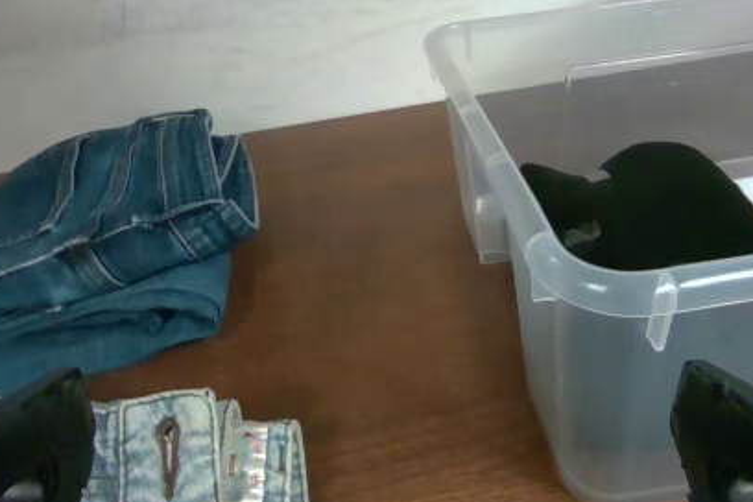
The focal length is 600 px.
the blue garment @ column 76, row 281 lateral offset from the jaws ... 18 cm to the left
forward reach from fingertips to the blue garment @ column 76, row 281 ... 21 cm
